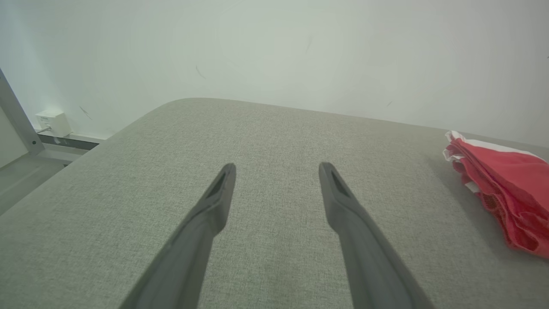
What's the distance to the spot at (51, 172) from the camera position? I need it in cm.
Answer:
About 61.4 cm
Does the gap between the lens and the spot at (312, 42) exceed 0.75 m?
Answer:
No
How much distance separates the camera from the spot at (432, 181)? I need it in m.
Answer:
About 0.274 m
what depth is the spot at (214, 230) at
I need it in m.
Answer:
About 0.082 m
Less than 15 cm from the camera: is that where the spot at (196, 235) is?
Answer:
Yes
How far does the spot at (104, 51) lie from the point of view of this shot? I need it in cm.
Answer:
About 61.4 cm
